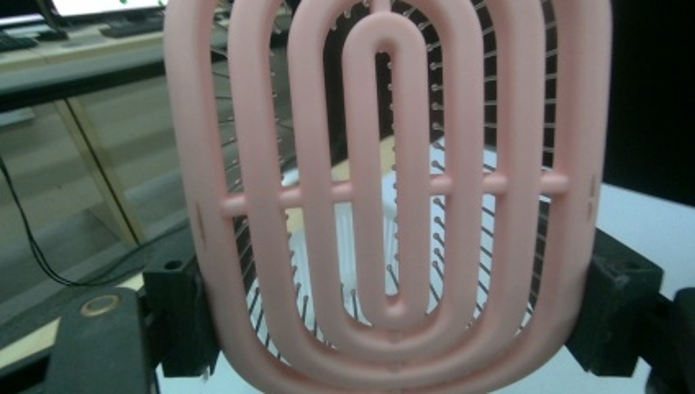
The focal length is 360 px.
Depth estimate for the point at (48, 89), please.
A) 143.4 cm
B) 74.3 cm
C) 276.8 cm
B)

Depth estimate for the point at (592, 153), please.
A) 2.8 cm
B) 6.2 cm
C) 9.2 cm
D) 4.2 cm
B)

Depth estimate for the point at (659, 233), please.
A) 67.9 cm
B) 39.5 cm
B)

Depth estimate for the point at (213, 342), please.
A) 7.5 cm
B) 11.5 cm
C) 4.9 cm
A)

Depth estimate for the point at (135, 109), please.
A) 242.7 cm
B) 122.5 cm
B)

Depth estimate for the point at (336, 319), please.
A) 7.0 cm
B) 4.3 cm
A)

